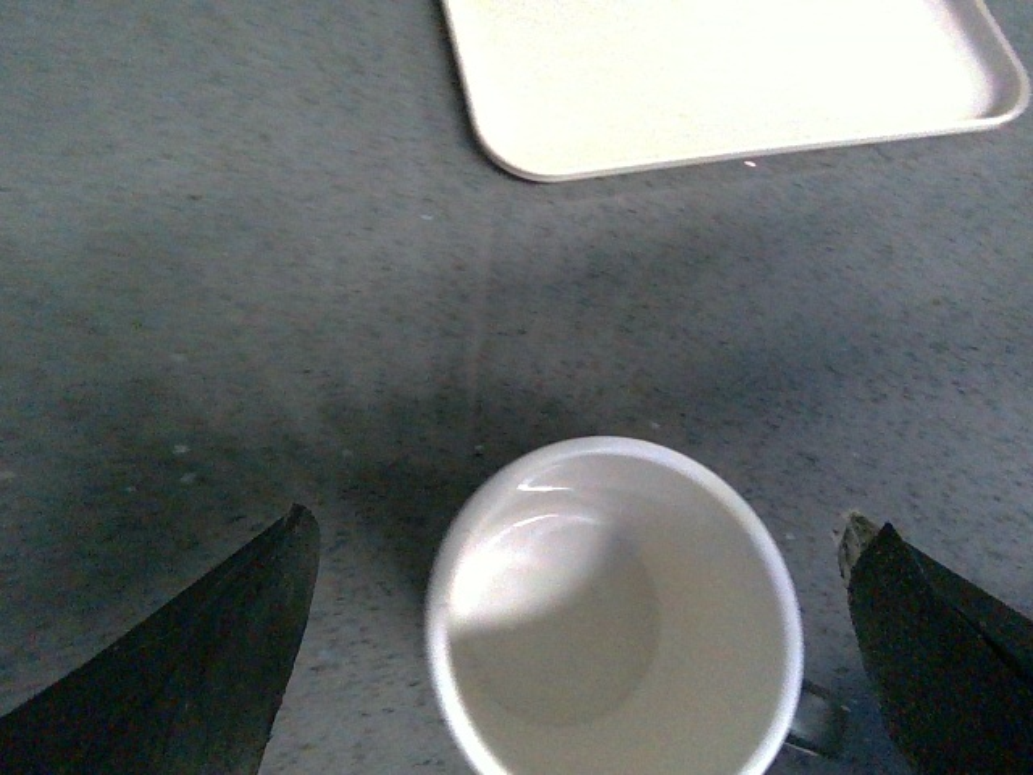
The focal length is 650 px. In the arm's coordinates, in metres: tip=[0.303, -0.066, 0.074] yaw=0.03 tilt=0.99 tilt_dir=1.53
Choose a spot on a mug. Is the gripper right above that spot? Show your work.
Mug: at (615, 633)
Going straight down, the gripper lands at: (493, 630)
Offset right in the picture ≈ 0.043 m
Offset up in the picture ≈ 0.000 m
Picture right, in the arm's axes = (cos(yaw), sin(yaw)) = (cos(0.03), sin(0.03)) = (1.000, 0.030)
Picture up, in the arm's axes = (-sin(yaw), cos(yaw)) = (-0.030, 1.000)
Move = offset right · picture right + offset up · picture up = 0.043 · (1.000, 0.030) + 0.000 · (-0.030, 1.000) = (0.043, 0.001) m
Goal = tip + move = (0.303, -0.066) + (0.043, 0.001) = (0.346, -0.065) m
Distance to move = √(0.043² + 0.001²) = 0.043 m
Lined up (within 0.02 m)? 0.043 ≥ 0.02, so no
